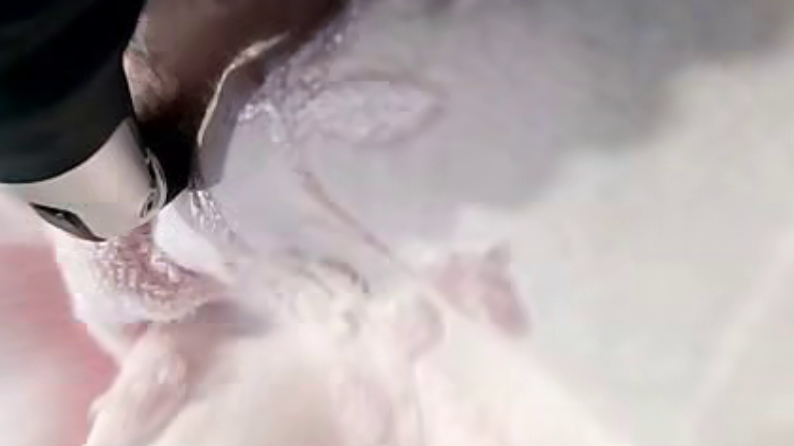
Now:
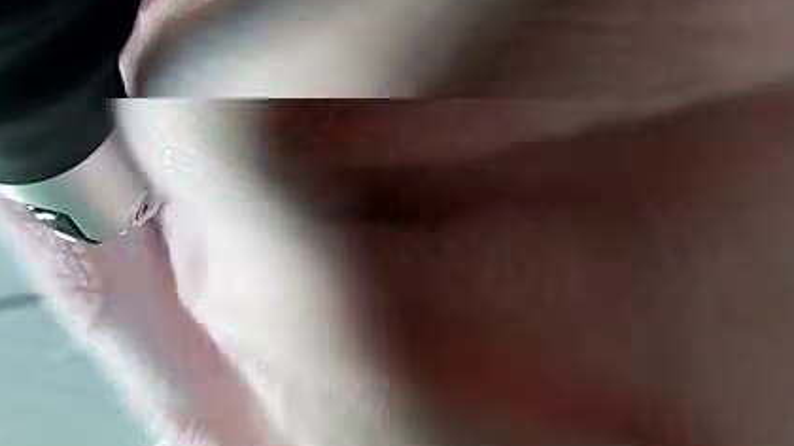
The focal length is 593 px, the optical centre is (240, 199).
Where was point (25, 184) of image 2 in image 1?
on the gripper
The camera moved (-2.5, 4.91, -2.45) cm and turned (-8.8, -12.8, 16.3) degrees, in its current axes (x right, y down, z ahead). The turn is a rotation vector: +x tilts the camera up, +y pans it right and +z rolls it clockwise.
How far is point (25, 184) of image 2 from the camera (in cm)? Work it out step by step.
Match in image 1: it moves with the camera, so can't triangulate
Estimated depth ≈ 8.3 cm
